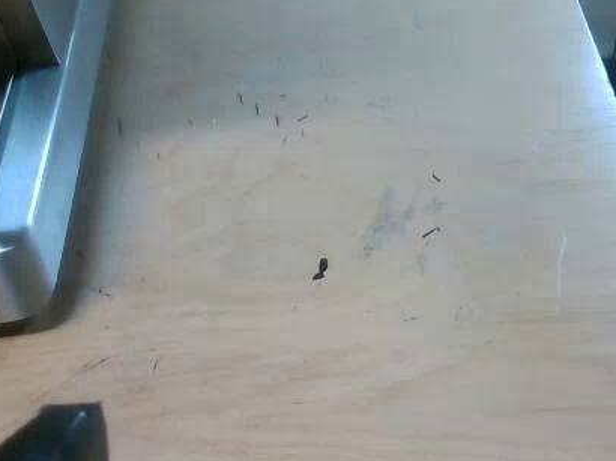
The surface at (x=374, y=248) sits 43 centimeters from the camera.
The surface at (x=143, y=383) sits 40 centimeters from the camera.
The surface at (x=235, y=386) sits 39 centimeters from the camera.
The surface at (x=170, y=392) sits 40 centimeters from the camera.
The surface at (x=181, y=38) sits 57 centimeters from the camera.
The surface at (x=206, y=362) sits 40 centimeters from the camera.
